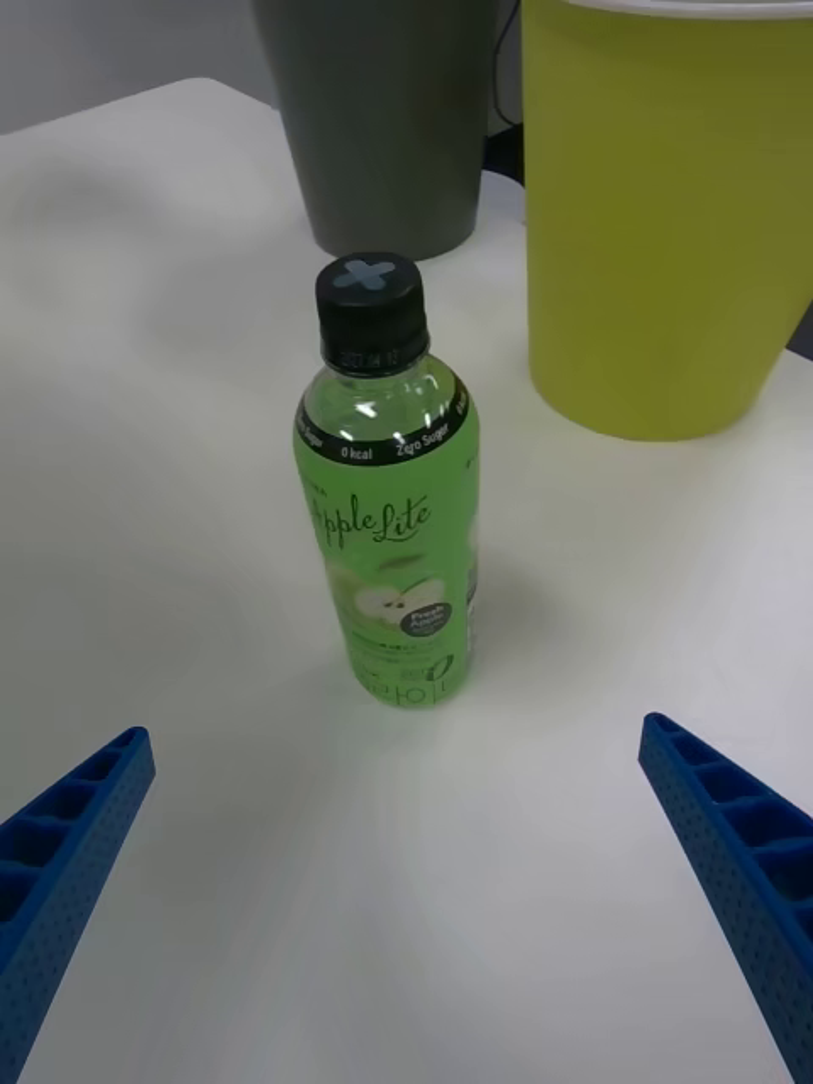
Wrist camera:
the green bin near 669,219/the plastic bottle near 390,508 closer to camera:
The plastic bottle
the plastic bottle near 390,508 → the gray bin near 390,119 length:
41 cm
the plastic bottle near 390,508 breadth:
6 cm
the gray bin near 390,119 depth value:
49 cm
